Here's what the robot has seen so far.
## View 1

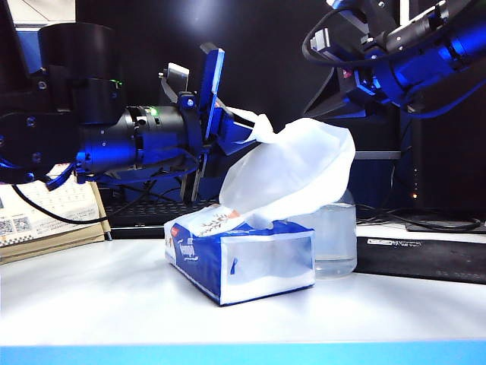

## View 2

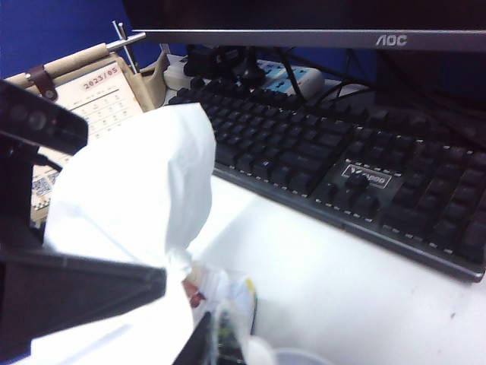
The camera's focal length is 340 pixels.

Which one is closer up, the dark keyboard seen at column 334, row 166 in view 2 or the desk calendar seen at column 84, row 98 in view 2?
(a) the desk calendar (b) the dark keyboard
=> b
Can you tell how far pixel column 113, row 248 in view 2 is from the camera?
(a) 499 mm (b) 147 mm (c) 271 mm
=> b
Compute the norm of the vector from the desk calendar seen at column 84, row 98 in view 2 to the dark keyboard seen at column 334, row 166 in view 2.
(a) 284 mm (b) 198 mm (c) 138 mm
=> a
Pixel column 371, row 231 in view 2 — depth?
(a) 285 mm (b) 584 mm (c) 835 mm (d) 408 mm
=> a
